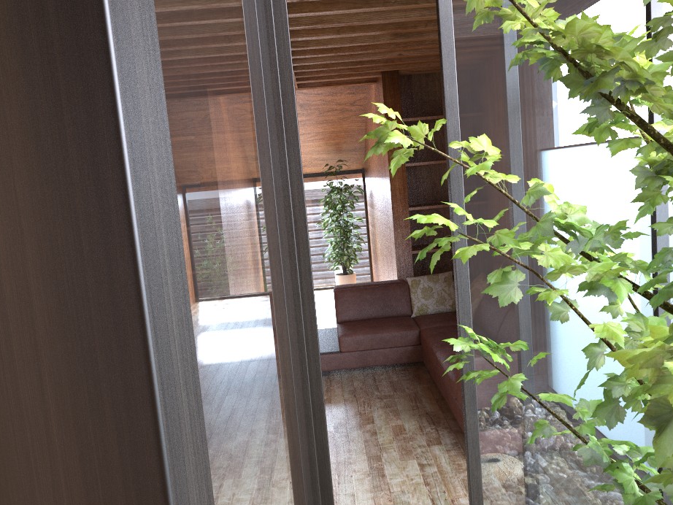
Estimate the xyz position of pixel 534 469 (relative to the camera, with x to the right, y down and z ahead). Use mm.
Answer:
(734, 805, 2368)

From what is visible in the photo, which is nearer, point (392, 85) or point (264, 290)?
point (264, 290)

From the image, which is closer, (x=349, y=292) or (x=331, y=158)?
(x=349, y=292)

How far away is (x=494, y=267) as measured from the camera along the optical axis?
2280 millimetres

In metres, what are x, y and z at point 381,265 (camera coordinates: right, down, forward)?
(0.50, 0.14, 7.17)

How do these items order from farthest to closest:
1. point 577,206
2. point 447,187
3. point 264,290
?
point 447,187
point 577,206
point 264,290

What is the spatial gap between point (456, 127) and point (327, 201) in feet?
18.6

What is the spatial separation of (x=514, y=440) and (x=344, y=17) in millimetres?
2363

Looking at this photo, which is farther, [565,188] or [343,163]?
[343,163]

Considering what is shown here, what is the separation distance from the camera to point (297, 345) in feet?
7.24

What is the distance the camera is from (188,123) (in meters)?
0.65

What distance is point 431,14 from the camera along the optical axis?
3.53 metres

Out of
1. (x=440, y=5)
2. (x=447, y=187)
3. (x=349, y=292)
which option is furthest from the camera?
(x=447, y=187)

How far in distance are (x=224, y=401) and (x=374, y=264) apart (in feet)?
24.9

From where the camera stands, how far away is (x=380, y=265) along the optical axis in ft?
23.9

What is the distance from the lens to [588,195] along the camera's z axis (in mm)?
2259

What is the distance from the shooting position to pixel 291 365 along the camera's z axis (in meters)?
1.82

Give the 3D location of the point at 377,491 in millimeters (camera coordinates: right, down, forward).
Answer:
(190, 1121, 3018)

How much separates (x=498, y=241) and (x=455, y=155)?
975 millimetres

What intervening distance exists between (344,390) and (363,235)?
4294 mm

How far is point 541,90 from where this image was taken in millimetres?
2213

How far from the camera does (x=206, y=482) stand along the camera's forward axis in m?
0.24

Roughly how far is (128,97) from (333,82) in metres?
5.88
